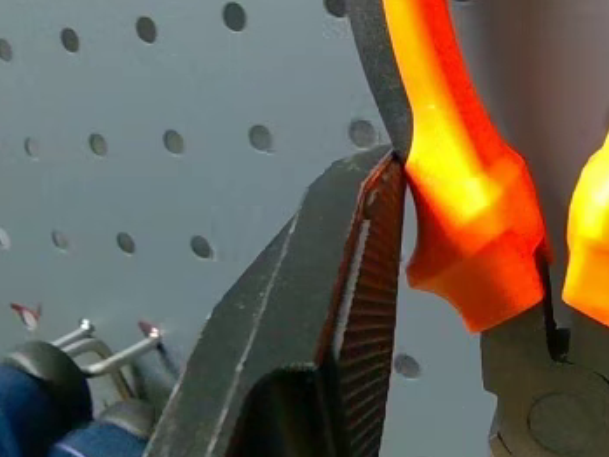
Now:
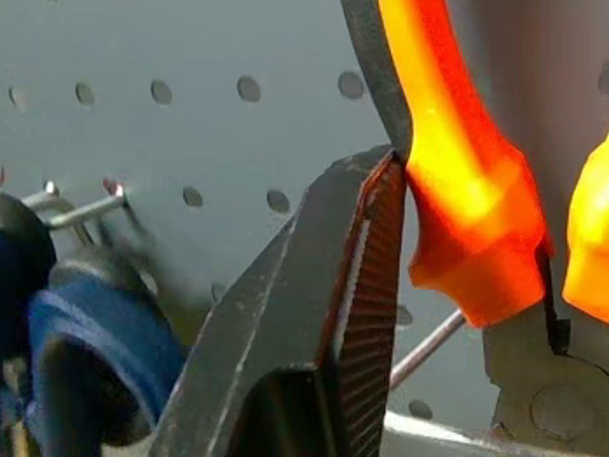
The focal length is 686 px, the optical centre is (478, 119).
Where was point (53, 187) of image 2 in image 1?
[88, 325]
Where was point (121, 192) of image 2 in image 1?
[155, 334]
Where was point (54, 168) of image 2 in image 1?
[92, 302]
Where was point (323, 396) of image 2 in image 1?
on the gripper
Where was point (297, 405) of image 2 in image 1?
on the gripper
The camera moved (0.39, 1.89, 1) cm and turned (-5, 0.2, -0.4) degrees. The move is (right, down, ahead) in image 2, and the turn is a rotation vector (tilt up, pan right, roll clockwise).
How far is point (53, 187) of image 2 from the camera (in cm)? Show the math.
Match in image 1: (88, 325)
Lens distortion: small
Without the rotation = (88, 325) rotated by (5, -0.2, 0.4) degrees = (92, 259)
Shift in y = 259 − 187 = 72 px
Pixels from centre = 259 − 119 = 140 px
Depth = (focal length × move down − pixels from centre × move ahead) ÷ shift = (686 × 1.89 − 140 × 1) ÷ 72 = (1296.54 − 140) ÷ 72 = 1156.54 ÷ 72 = 16.1 cm
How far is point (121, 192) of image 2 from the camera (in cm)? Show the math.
Match in image 1: (155, 334)
Lens distortion: small
Without the rotation = (155, 334) rotated by (5, -0.2, 0.4) degrees = (158, 268)
Shift in y = 268 − 192 = 76 px
Pixels from centre = 268 − 119 = 149 px
Depth = (focal length × move down − pixels from centre × move ahead) ÷ shift = (686 × 1.89 − 149 × 1) ÷ 76 = (1296.54 − 149) ÷ 76 = 1147.54 ÷ 76 = 15.1 cm
